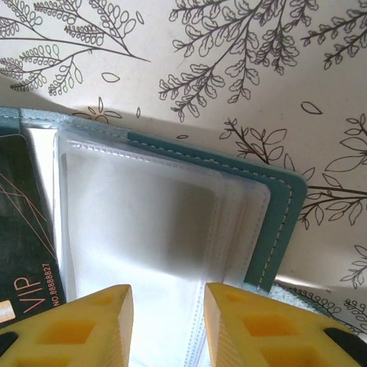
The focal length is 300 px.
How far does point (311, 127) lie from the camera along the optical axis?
0.083 m

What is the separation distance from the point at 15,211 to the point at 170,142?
0.065 meters

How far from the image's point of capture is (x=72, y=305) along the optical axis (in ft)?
0.244

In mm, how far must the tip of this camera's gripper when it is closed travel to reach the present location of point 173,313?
28

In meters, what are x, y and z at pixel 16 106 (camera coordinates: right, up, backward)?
(-0.065, 0.030, -0.112)

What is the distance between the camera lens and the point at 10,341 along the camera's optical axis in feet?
0.192

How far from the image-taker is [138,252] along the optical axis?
10.9 centimetres

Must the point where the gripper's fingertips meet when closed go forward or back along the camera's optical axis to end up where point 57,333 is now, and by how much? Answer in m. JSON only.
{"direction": "back", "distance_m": 0.025}

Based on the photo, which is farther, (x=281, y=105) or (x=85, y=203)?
(x=85, y=203)

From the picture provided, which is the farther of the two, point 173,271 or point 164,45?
point 173,271

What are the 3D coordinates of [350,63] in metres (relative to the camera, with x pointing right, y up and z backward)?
(0.041, 0.029, -0.075)

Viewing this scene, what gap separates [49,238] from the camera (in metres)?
0.116

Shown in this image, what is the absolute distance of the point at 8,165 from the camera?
0.104 m

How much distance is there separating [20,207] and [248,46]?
96mm

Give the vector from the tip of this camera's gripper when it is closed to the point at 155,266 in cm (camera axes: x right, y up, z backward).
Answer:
(-0.6, 0.5, -1.7)

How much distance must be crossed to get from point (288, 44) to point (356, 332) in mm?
94

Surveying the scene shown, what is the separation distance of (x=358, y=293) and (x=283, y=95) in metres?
0.066

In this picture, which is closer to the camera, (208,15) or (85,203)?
(208,15)

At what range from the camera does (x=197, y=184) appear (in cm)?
9.6

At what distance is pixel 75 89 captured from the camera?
101mm

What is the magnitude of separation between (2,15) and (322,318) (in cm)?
13.4

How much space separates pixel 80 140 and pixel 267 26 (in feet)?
0.220

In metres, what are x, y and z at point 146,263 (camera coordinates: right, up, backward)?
(-0.014, -0.030, -0.110)

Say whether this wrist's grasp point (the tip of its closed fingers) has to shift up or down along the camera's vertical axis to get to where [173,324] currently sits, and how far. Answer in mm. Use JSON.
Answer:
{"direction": "down", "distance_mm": 20}

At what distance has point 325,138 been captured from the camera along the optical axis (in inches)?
3.26
